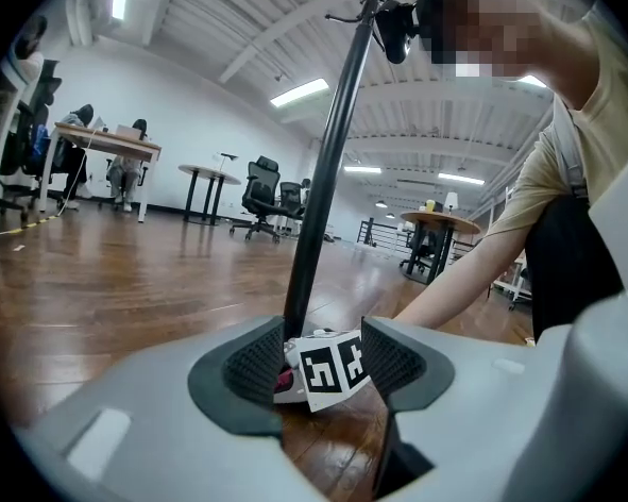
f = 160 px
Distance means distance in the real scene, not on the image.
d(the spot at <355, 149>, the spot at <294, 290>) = 4.48 meters
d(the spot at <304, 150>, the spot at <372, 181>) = 2.59 meters
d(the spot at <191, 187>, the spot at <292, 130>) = 3.09 meters
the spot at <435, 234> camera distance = 2.22 meters
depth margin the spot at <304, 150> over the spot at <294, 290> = 3.82 meters
